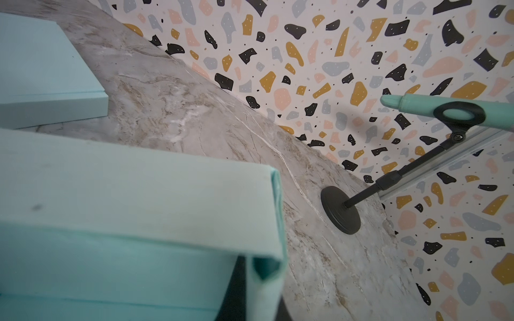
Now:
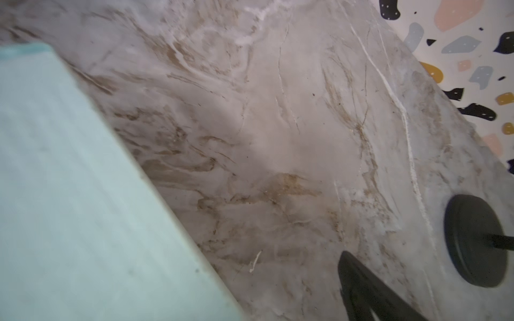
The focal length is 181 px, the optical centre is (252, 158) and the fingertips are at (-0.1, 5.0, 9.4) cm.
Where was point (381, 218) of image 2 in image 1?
[289, 214]
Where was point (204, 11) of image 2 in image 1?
[145, 128]
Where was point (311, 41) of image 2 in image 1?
[216, 130]
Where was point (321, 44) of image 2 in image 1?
[222, 129]
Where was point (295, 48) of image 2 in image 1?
[208, 135]
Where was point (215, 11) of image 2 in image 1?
[152, 127]
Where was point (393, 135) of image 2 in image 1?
[279, 167]
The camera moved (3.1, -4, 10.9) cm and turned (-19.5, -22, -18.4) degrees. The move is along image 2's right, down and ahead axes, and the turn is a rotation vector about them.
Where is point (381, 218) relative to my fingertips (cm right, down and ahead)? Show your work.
In image 1: (289, 214)
Lens distortion: small
With the camera's turn undone = (289, 214) rotated by (19.5, 22, 18.4) degrees = (353, 176)
Parallax in y = 176 - 218 = -42 px
Pixels from centre = 176 - 158 = 18 px
Depth = (focal length * move down - pixels from centre * move ahead) / parallax = (181 * (-4) - 18 * 10.9) / (-42) = (-724 - 196.2) / (-42) = -920.2 / (-42) = 21.9 cm
Right of the camera ≈ 15.7 cm
Down from the camera ≈ 6.8 cm
From the fingertips = (right, down, depth) - fingertips = (15.7, 6.8, 21.9) - (-0.1, 5.0, 9.4) = (15.8, 1.8, 12.5) cm
Between the fingers? no
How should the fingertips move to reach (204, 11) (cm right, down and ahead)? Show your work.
In image 1: (145, 128)
Lens distortion: small
With the camera's turn undone = (145, 128) rotated by (19.5, 22, 18.4) degrees = (240, 44)
Parallax in x = 240 - 204 = 36 px
Pixels from centre = 240 - 252 = -12 px
Depth = (focal length * move right - pixels from centre * move ahead) / parallax = (181 * 3.1 - (-12) * 10.9) / 36 = (561.1 - (-130.8)) / 36 = 691.9 / 36 = 19.2 cm
Right of the camera ≈ -5.1 cm
Down from the camera ≈ -14.6 cm
From the fingertips = (right, down, depth) - fingertips = (-5.1, -14.6, 19.2) - (-0.1, 5.0, 9.4) = (-5.0, -19.6, 9.8) cm
Between the fingers? no
